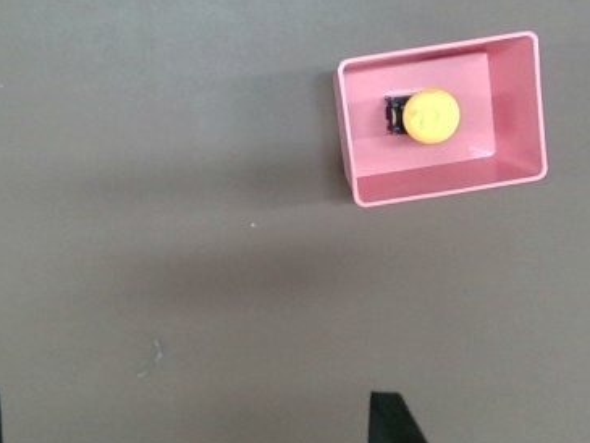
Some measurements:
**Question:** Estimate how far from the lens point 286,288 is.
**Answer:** approx. 55.0 cm

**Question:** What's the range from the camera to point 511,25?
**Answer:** approx. 52.2 cm

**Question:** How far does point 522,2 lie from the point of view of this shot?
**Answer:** approx. 51.8 cm

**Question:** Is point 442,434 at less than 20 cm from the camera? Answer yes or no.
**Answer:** no

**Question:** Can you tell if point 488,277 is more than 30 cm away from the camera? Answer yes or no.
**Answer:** yes

